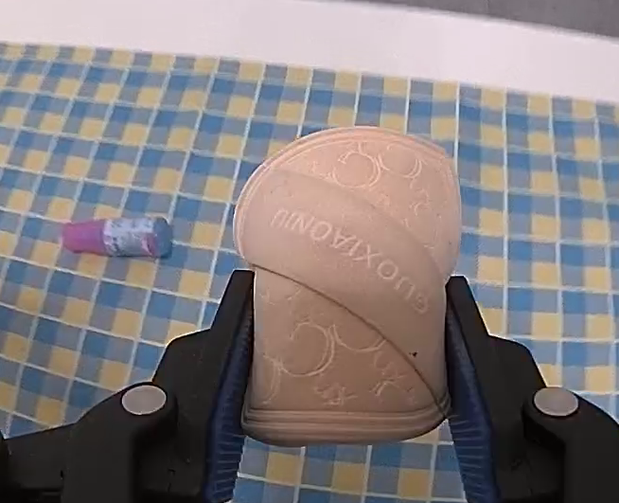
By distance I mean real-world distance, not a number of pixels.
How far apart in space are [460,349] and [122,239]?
0.224 meters

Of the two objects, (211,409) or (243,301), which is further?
(243,301)

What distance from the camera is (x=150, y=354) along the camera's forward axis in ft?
0.914

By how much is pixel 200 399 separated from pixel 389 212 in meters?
0.048

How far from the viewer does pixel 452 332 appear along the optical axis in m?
0.099

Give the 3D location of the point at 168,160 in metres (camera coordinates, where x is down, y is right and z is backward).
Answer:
(-0.049, -0.079, -0.320)

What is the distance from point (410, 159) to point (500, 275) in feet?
0.635

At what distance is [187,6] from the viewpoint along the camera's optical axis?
0.366 metres

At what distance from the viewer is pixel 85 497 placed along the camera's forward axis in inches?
2.43

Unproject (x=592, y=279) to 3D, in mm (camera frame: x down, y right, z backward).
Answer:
(20, 148, -283)

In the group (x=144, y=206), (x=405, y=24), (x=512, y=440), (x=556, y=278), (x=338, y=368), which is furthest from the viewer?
(x=405, y=24)

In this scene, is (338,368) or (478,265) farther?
(478,265)

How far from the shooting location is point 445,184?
0.379 ft

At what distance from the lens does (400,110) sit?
12.90 inches

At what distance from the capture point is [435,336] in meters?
0.101

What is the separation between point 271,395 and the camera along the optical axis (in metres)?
0.095

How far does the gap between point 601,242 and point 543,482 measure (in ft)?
0.847

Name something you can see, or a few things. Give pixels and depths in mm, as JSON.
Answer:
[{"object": "beige fabric roll", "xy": [347, 264], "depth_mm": 100}, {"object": "white table strip", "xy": [291, 41], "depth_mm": 351}]
